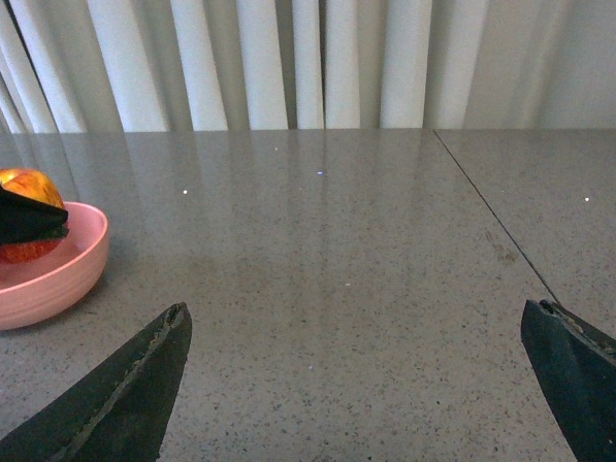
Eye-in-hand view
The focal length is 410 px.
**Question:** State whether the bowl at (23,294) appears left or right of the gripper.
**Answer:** left

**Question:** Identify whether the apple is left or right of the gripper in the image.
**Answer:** left

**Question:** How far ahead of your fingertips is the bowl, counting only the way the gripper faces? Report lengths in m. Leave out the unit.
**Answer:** 0.133

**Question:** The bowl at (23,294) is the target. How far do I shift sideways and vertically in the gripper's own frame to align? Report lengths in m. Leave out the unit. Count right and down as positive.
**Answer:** [-0.200, 0.109]

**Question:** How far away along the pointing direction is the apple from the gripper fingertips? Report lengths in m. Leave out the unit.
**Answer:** 0.197

